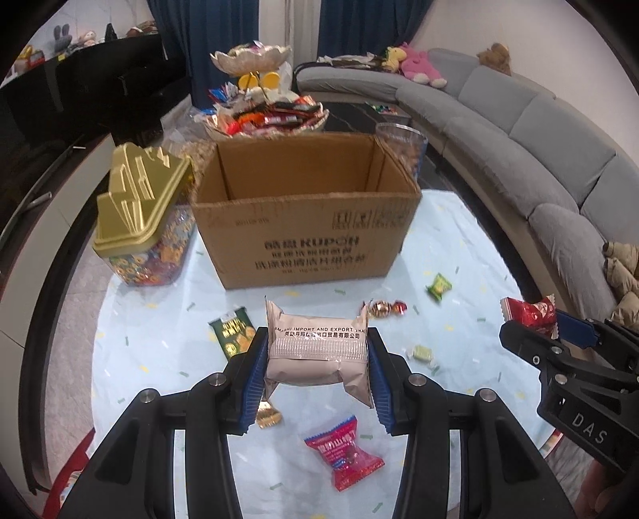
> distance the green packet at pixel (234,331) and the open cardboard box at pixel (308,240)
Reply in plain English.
~5.5 inches
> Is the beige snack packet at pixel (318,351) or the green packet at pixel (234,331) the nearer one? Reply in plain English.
I'd say the beige snack packet.
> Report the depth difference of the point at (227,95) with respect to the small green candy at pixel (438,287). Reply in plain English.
My estimate is 14.0 inches.
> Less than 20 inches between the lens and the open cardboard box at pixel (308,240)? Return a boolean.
True
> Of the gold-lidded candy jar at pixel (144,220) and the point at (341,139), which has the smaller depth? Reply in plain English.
Closer: the gold-lidded candy jar at pixel (144,220)
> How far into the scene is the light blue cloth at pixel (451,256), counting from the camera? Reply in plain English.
14.9 inches or so.
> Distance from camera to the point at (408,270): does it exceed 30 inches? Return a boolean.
False
